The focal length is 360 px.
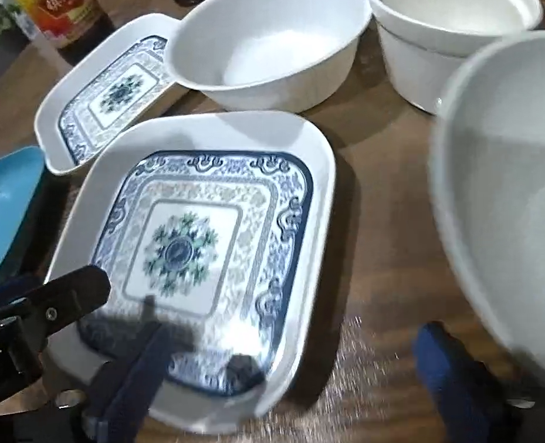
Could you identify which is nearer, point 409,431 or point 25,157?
point 409,431

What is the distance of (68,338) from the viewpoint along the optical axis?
16.6cm

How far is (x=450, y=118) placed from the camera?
0.318ft

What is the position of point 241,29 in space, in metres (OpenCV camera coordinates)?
(-0.022, -0.127, 0.215)

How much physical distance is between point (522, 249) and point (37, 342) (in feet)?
0.61

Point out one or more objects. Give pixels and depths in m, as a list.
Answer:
- white cup [454,14]: 0.154 m
- medium white bowl [273,37]: 0.219 m

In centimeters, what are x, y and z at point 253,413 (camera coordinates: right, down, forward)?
(-0.7, 6.7, 11.4)

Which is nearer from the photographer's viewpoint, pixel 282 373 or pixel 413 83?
pixel 282 373

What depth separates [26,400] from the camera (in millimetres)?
165

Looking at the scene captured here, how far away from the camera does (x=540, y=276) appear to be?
112 mm

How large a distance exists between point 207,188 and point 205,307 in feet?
0.21

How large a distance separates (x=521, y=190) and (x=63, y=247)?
0.23 meters

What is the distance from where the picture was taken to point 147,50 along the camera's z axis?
27.8cm

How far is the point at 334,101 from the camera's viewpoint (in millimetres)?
193

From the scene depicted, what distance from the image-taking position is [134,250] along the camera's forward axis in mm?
184

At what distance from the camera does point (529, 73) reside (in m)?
0.10

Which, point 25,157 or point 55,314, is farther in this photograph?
point 25,157

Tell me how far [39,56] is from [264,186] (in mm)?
465
